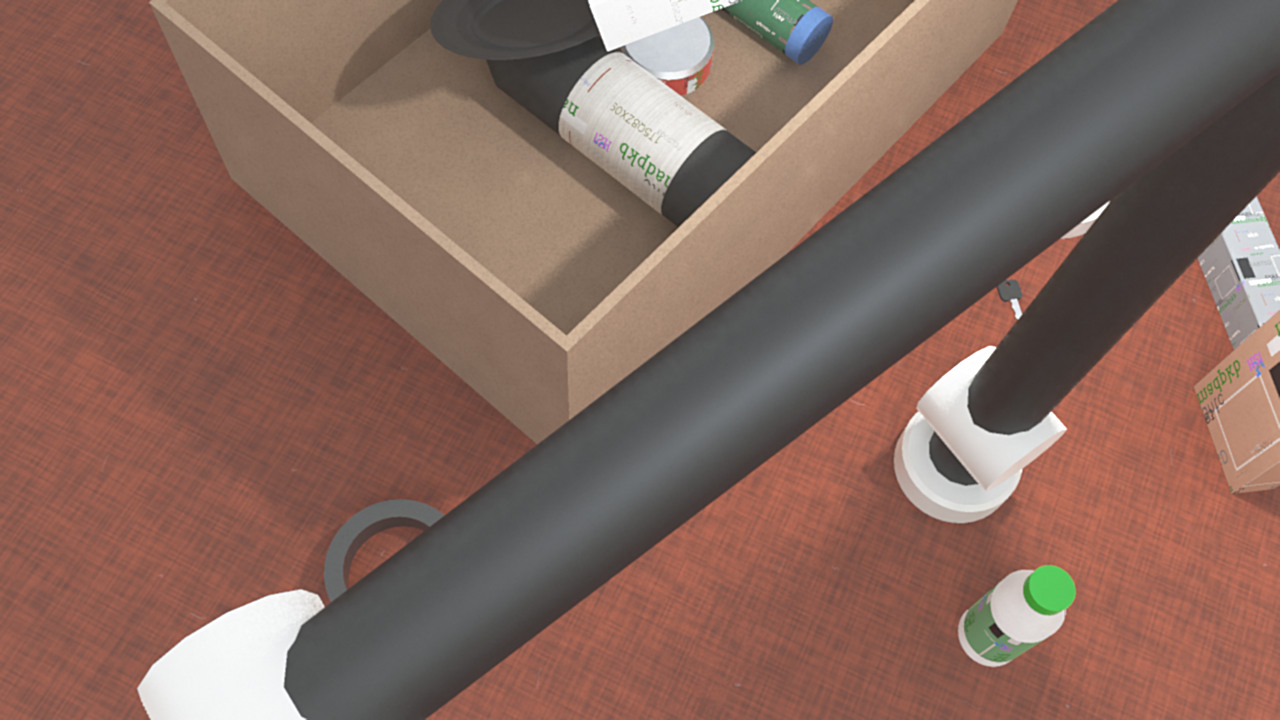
The key at [1011, 295] sits 103.0 centimeters from the camera.
The actual distance between the point at [478, 4] and the key at [1011, 295] is close to 50.9 centimeters.
The real-world distance between the bottle at [626, 124] and the point at [535, 279] is approximately 14.8 centimeters.
From the lens, the point at [377, 113] is about 108.3 centimeters away.
The photo places the bottle at [626, 124] at a depth of 99.0 centimeters.
Looking through the camera, the point at [1082, 137] is about 40.0 centimeters away.
